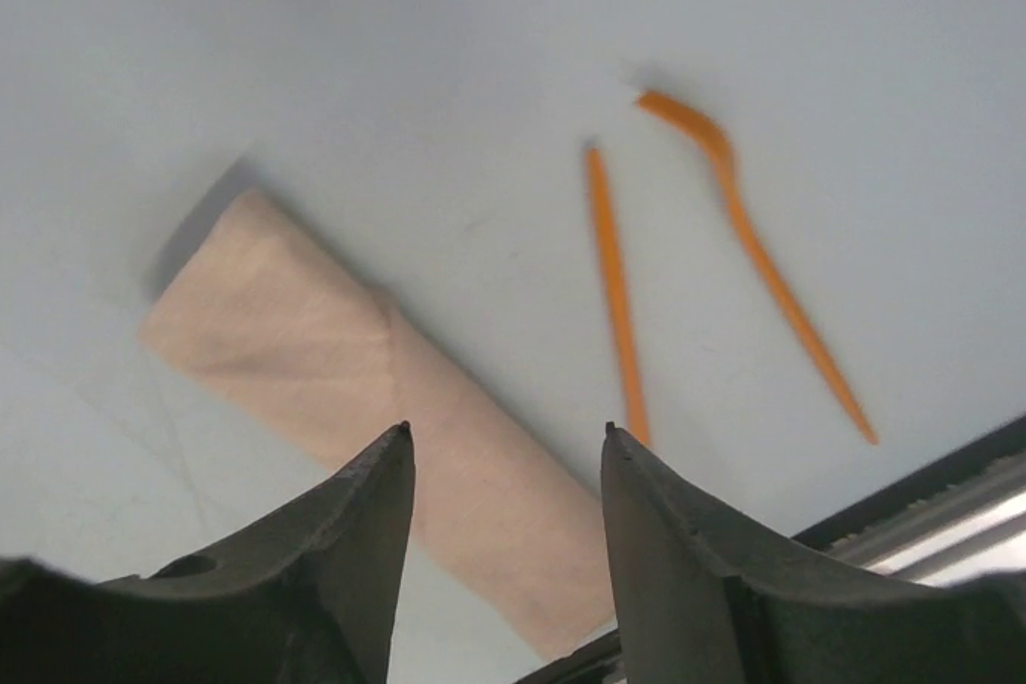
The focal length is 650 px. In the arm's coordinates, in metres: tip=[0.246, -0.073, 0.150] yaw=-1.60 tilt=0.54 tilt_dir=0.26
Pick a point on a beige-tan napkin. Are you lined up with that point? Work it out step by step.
Beige-tan napkin: at (265, 323)
Going straight down, the gripper lands at: (563, 281)
Gap right in the picture: about -0.129 m
Gap up in the picture: about -0.019 m
Picture right, in the arm's axes = (cos(yaw), sin(yaw)) = (cos(-1.60), sin(-1.60)) = (-0.029, -1.000)
Picture up, in the arm's axes = (-sin(yaw), cos(yaw)) = (1.000, -0.029)
Move = gap right * picture right + gap up * picture up = -0.129 * (-0.029, -1.000) + (-0.019) * (1.000, -0.029) = (-0.015, 0.130) m
New position = tip + move = (0.246, -0.073) + (-0.015, 0.130) = (0.231, 0.057) m
Length of the move = sqrt((-0.015)^2 + 0.130^2) = 0.131 m
Lined up (within 0.02 m)? 0.131 >= 0.02, so no
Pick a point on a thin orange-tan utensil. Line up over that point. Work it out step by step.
Thin orange-tan utensil: at (665, 106)
Going straight down, the gripper lands at: (563, 281)
Gap right in the picture: about 0.036 m
Gap up in the picture: about 0.070 m
Picture right, in the arm's axes = (cos(yaw), sin(yaw)) = (cos(-1.60), sin(-1.60)) = (-0.029, -1.000)
Picture up, in the arm's axes = (-sin(yaw), cos(yaw)) = (1.000, -0.029)
Move = gap right * picture right + gap up * picture up = 0.036 * (-0.029, -1.000) + 0.070 * (1.000, -0.029) = (0.069, -0.038) m
New position = tip + move = (0.246, -0.073) + (0.069, -0.038) = (0.315, -0.111) m
Length of the move = sqrt(0.069^2 + (-0.038)^2) = 0.079 m
Lined up to begin with (within 0.02 m)? 0.079 >= 0.02, so no
